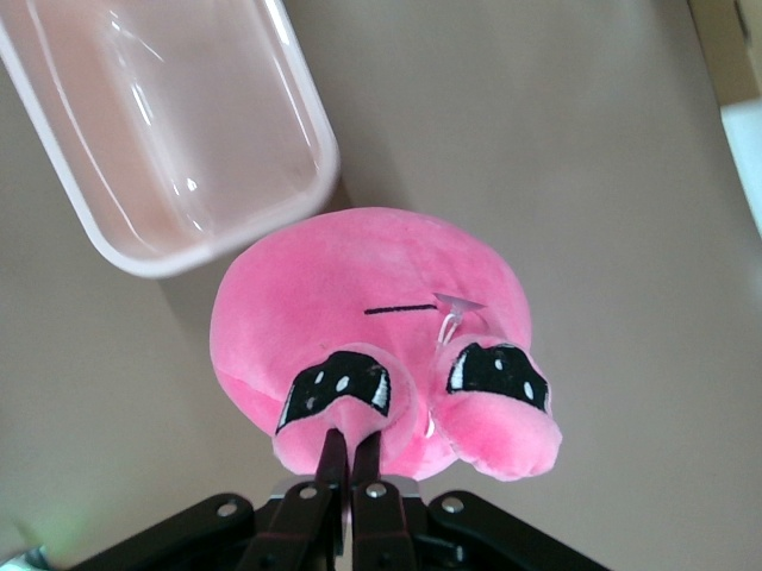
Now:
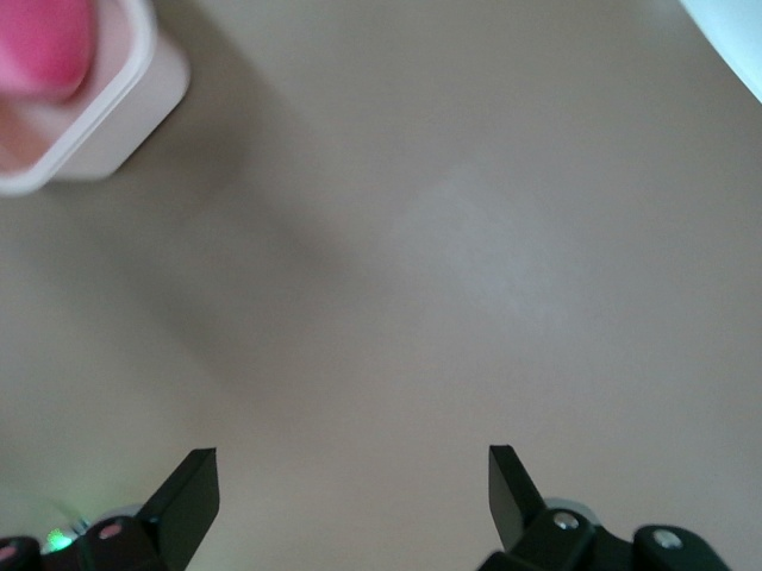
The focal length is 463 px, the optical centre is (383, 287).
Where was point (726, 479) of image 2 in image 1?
out of view
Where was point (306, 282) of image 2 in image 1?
hidden
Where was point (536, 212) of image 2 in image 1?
[590, 426]
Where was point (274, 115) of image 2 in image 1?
hidden
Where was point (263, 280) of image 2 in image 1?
hidden
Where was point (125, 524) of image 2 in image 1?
on the gripper
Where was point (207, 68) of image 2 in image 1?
[343, 182]
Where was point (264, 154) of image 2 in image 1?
hidden
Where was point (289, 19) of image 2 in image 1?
[439, 170]
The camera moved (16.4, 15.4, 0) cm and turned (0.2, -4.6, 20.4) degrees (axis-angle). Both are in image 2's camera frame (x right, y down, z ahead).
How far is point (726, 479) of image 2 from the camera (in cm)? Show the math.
Same point in image 1: out of view, so can't triangulate
Depth by eye ≈ 56.8 cm
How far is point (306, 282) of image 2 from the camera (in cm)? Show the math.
Same point in image 1: hidden, so can't triangulate
Depth by eye ≈ 56.6 cm
